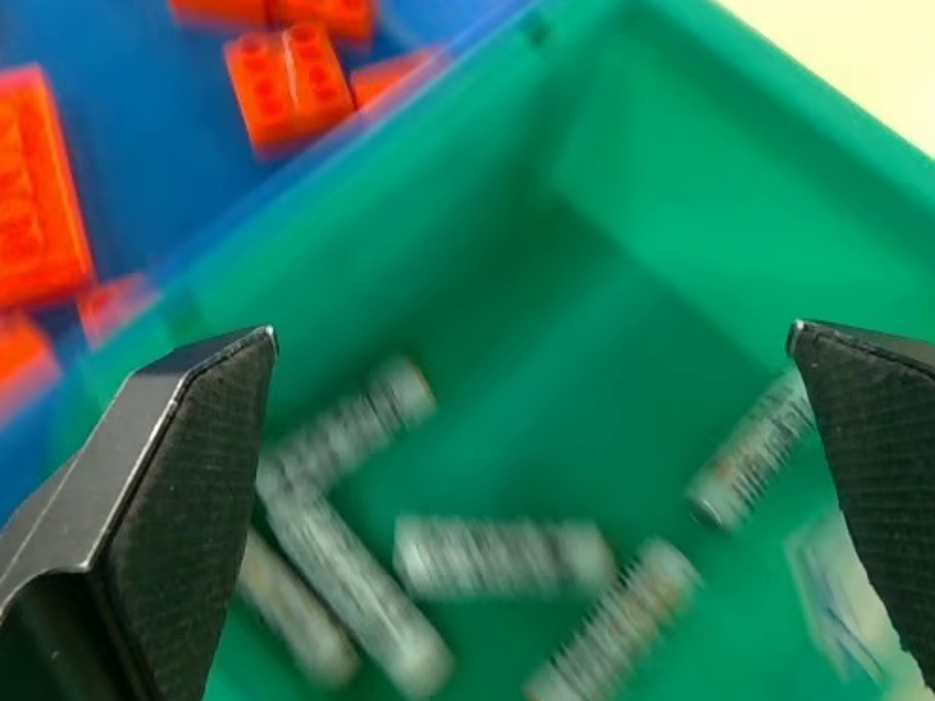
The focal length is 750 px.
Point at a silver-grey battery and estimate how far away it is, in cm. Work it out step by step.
Position in the image: (360, 594)
Opposite edges: (284, 499), (439, 687)
Apparent size = √((439 - 284)² + (687 - 499)²) = 244 px
Physical size ≈ 5.9 cm
Distance = focal length · physical size / apparent size = 750 · 5.9 / 244 = 18.1 cm
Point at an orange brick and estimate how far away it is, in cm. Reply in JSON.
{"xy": [12, 217], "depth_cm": 20.2}
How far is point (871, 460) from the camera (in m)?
0.083
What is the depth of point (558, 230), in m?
0.229
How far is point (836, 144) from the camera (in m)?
0.159
